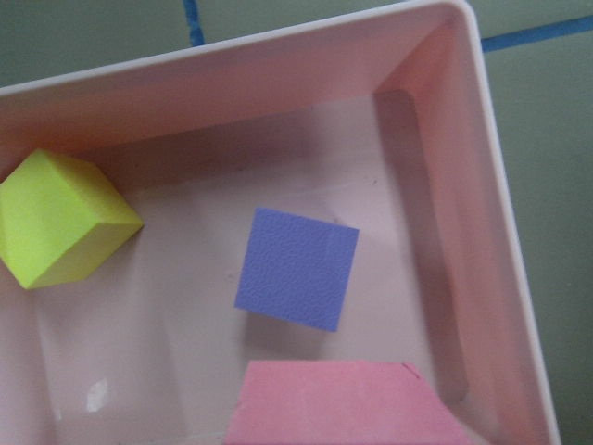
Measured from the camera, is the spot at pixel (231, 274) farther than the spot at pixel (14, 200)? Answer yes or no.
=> Yes
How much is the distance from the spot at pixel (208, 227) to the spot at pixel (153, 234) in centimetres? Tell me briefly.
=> Close to 4.1 centimetres.
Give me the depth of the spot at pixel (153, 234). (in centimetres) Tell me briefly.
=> It's 31.6 centimetres away.
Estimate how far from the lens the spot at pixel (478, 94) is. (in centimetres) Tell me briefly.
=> Its depth is about 20.6 centimetres.
